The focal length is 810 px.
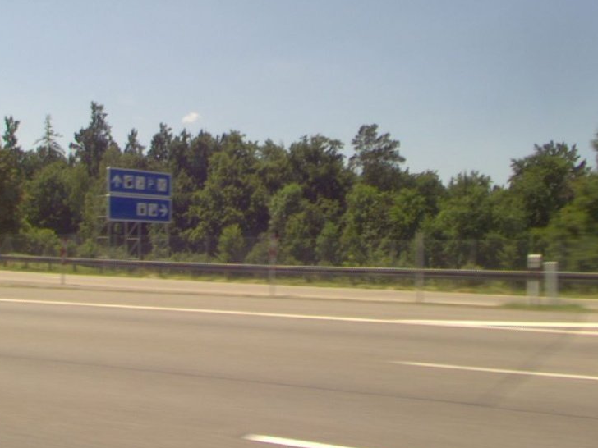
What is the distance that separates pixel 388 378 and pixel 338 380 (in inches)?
20.1

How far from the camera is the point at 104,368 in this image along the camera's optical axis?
28.3ft

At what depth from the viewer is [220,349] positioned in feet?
33.6

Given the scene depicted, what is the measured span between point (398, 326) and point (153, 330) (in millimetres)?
3850

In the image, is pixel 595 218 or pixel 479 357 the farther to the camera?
pixel 595 218

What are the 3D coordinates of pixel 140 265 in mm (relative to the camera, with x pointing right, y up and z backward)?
(-7369, -1837, -36376)

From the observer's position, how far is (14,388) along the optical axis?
7.48 m

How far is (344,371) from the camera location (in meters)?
8.78

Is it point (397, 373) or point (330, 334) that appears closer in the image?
point (397, 373)

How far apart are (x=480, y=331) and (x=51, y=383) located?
6922 mm

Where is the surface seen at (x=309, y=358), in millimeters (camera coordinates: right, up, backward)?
(92, -1537, -9626)

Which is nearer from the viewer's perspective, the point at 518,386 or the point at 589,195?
the point at 518,386

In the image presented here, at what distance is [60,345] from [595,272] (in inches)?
825

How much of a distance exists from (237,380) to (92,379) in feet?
4.84

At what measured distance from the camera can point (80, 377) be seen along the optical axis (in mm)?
8152

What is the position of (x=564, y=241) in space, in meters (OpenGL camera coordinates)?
(9.22, -0.61, -29.86)

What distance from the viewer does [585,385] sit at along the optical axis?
8161 mm

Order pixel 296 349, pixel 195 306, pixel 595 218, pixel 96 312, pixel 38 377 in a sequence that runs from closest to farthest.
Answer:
pixel 38 377
pixel 296 349
pixel 96 312
pixel 195 306
pixel 595 218

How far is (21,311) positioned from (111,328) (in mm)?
3286

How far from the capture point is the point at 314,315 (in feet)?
46.7

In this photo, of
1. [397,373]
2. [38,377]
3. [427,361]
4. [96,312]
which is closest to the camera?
[38,377]

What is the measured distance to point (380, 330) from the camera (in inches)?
482

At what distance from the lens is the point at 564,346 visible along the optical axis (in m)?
11.0
